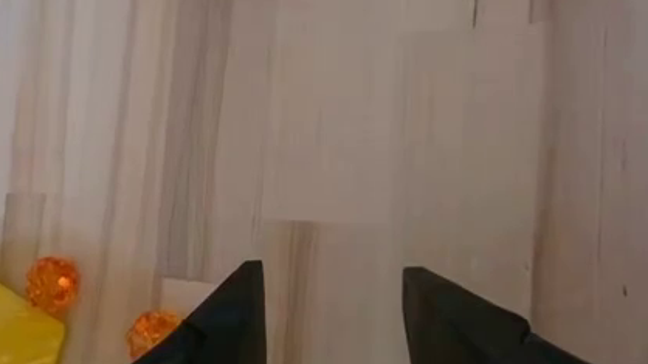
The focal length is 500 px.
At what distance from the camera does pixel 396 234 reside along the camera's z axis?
16.4cm

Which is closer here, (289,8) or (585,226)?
(585,226)

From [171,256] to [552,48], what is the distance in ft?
0.499

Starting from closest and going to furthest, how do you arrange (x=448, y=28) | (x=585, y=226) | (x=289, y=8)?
(x=585, y=226), (x=448, y=28), (x=289, y=8)

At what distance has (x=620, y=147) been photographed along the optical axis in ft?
0.470

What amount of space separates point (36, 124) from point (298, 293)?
0.153m

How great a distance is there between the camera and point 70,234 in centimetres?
21.6

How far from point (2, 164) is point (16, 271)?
0.052 meters

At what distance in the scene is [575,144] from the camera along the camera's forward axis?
148mm

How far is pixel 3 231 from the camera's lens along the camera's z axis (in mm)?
232

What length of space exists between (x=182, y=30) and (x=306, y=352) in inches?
5.35

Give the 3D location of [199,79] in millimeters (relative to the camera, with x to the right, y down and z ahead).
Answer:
(-49, -40, 200)

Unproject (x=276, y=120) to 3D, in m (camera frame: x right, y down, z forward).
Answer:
(-0.017, -0.023, 0.185)

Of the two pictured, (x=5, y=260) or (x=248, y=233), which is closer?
(x=248, y=233)

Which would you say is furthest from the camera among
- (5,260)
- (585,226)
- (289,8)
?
(5,260)

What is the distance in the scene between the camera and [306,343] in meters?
0.170

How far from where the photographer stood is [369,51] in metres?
0.175

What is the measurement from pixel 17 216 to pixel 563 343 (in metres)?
0.230

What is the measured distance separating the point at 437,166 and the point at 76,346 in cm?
16.6

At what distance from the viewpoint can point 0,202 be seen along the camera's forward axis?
0.235m

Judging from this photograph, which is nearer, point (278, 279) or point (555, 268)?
point (555, 268)

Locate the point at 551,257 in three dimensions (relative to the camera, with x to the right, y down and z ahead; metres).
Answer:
(0.066, 0.022, 0.146)

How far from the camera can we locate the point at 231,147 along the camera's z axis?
19.1 cm
